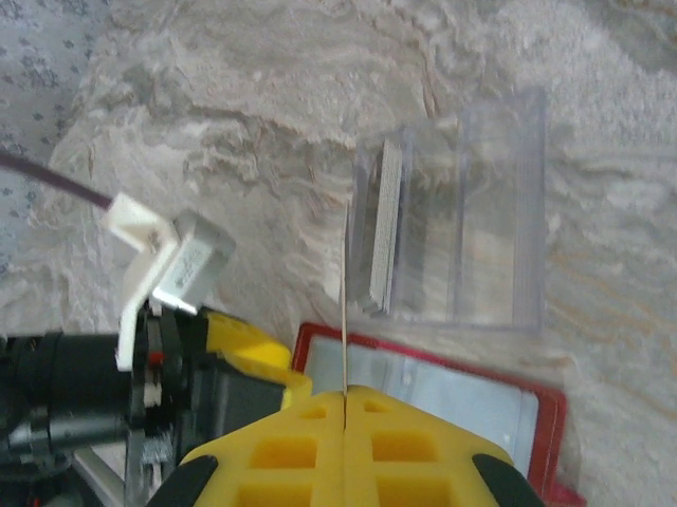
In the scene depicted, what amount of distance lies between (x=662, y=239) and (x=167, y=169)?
15.69 inches

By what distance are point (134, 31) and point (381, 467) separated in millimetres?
625

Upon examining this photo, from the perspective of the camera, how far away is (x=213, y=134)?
38.5 centimetres

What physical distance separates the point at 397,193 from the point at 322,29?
7.38 inches

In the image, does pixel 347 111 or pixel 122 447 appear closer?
pixel 347 111

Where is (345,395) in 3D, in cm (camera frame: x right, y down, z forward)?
(0.1, 3.0, 8.7)

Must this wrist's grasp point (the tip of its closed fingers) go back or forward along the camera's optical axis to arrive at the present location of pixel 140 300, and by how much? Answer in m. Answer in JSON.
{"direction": "forward", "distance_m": 0.091}

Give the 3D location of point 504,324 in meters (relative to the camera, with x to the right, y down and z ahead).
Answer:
(0.086, 0.037, 0.215)

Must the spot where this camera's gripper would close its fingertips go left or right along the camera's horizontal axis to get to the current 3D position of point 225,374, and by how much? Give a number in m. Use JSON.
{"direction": "left", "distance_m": 0.055}

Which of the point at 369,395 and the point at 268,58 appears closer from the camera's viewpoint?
the point at 369,395

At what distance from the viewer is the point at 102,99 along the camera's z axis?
1.731ft

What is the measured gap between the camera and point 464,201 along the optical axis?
9.56 inches

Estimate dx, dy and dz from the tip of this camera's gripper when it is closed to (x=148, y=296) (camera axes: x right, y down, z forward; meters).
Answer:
(-0.090, -0.016, 0.098)

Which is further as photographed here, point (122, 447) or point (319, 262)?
point (122, 447)

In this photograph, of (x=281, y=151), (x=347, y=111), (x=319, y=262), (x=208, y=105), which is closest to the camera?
(x=319, y=262)

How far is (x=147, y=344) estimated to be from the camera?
7.84 inches

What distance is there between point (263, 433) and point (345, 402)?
0.060ft

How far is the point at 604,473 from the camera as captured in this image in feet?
0.59

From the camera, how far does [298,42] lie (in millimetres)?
355

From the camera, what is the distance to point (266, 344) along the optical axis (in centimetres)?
26.8

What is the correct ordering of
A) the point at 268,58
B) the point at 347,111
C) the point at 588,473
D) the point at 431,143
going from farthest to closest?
the point at 268,58
the point at 347,111
the point at 431,143
the point at 588,473

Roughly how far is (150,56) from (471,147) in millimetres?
422

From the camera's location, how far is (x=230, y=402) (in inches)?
7.72

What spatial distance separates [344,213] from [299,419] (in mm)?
218

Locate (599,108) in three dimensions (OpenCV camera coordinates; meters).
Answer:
(0.138, -0.077, 0.217)

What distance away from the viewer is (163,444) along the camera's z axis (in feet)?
0.60

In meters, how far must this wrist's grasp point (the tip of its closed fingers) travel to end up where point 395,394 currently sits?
0.15
